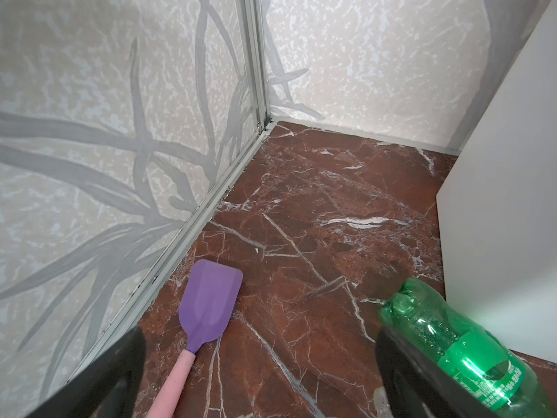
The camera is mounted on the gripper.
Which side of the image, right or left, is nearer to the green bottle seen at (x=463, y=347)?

right

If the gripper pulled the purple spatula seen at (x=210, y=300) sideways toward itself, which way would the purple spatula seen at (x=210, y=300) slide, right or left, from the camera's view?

right

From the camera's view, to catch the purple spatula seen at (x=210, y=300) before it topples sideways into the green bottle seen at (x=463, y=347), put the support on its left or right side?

right

